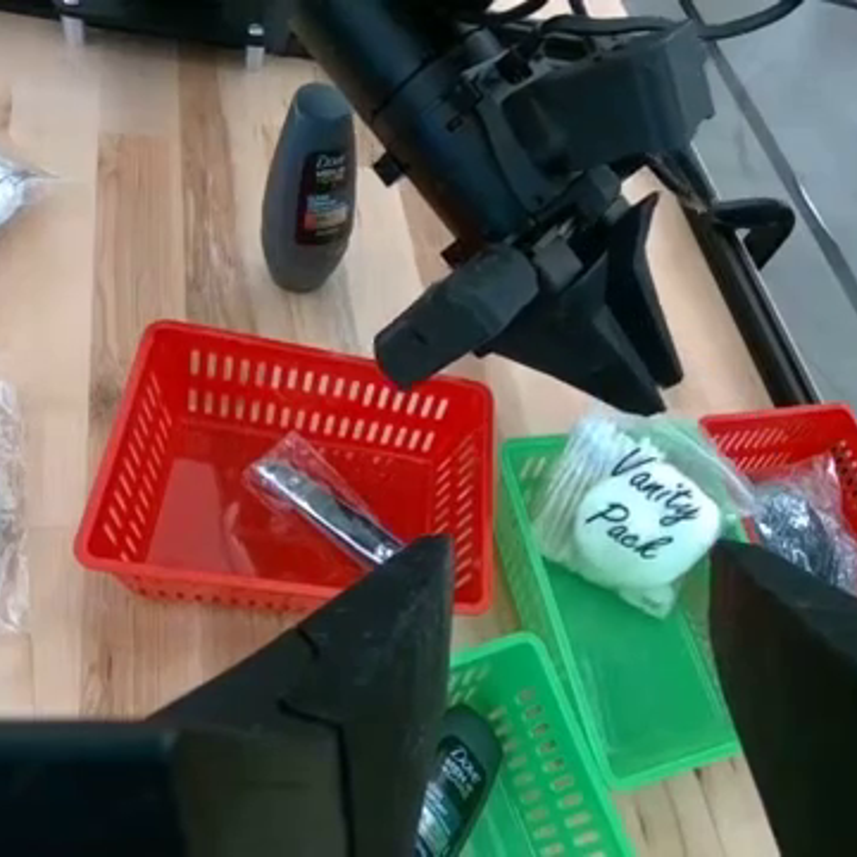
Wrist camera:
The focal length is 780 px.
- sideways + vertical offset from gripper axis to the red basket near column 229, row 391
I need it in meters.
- 0.138 meters to the left, then 0.050 meters down.
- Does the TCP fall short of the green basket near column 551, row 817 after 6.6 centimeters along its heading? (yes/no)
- Yes.
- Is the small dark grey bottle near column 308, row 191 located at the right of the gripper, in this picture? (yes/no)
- No.
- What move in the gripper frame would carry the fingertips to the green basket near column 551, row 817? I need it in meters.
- 0.006 meters to the right, then 0.192 meters down, then 0.134 meters forward.
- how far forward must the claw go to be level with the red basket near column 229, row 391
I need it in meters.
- 0.240 meters.
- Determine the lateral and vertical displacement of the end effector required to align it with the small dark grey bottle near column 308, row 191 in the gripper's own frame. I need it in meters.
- 0.108 meters to the left, then 0.034 meters up.
